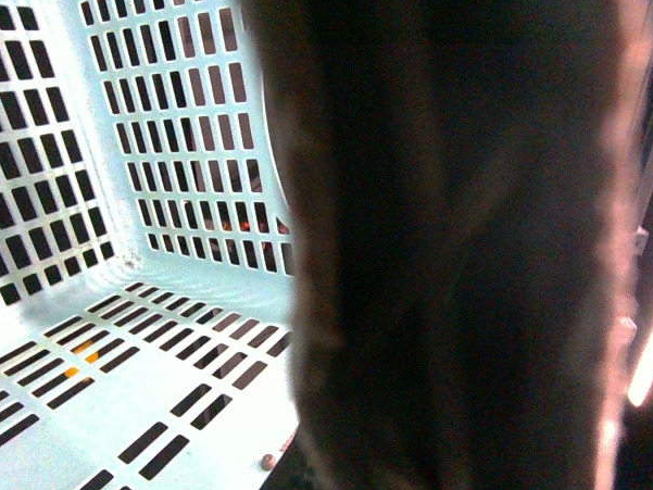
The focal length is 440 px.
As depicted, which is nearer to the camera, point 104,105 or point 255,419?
point 255,419

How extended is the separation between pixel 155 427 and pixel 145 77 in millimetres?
214

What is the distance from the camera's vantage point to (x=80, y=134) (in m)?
0.308

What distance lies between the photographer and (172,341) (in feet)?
0.886

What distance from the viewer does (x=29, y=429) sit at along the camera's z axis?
0.728ft

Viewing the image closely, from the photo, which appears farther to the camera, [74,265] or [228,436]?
[74,265]

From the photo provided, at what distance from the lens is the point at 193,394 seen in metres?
0.232

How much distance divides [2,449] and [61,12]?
26.3cm

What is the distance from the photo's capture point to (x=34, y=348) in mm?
278

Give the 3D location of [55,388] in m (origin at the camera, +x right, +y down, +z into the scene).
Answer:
(-0.155, 0.082, 0.245)

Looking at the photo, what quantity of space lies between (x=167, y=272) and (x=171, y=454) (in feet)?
0.535

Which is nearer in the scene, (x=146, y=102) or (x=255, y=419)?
(x=255, y=419)

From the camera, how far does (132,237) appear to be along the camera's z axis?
345 millimetres

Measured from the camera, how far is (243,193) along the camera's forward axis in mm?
292

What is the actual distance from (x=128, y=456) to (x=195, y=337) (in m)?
0.081

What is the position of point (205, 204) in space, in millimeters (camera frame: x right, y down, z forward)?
(-85, -28, 306)

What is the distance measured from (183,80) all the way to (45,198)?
0.413 ft

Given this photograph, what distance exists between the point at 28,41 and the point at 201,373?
236mm

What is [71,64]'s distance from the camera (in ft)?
0.964

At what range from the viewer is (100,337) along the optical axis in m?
0.282

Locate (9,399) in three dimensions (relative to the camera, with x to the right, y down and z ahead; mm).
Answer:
(-179, 87, 242)
